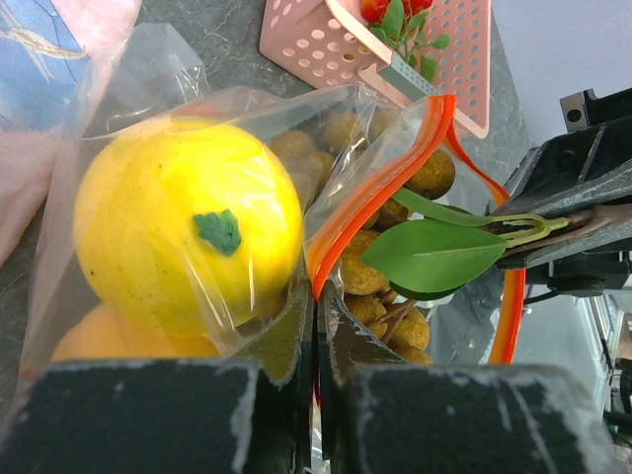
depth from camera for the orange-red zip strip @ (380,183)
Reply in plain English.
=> 13.4 centimetres.
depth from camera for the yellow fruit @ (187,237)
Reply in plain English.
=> 11.6 centimetres.
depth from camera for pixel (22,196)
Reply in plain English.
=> 17.9 centimetres.
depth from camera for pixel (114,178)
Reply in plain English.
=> 11.9 centimetres.
